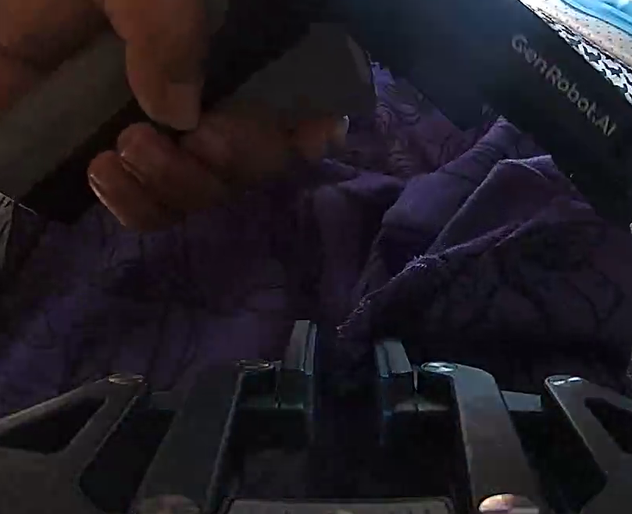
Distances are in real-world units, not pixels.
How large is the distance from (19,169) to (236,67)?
72 millimetres

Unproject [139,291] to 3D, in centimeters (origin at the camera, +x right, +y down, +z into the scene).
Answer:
(-7.8, 1.6, 24.9)

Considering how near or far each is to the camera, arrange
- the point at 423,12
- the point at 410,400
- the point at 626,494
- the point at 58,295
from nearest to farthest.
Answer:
the point at 626,494 < the point at 410,400 < the point at 423,12 < the point at 58,295

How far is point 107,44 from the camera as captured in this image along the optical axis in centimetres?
15.2

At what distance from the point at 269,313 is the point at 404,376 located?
0.147 metres

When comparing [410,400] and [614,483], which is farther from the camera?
[410,400]

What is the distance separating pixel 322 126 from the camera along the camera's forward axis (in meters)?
0.183

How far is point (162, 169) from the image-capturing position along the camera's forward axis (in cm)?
16.2

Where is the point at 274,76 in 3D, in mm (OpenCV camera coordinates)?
(-13, -54, 168)

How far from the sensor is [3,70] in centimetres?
15.4

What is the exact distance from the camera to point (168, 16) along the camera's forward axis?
0.138m

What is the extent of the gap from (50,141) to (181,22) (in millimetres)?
53

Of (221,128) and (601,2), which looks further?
(601,2)

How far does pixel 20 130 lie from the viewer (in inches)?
5.97

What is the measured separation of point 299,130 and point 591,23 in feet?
1.288

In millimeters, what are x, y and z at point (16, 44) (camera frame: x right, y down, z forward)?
(-90, -61, 149)

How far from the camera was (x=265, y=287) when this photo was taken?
253mm

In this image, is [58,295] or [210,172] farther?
[58,295]

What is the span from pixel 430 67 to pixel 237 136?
61 mm

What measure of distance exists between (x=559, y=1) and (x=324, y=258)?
1.275 ft

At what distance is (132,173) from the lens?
0.535 feet

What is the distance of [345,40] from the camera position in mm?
164

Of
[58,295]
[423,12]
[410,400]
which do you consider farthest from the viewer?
[58,295]
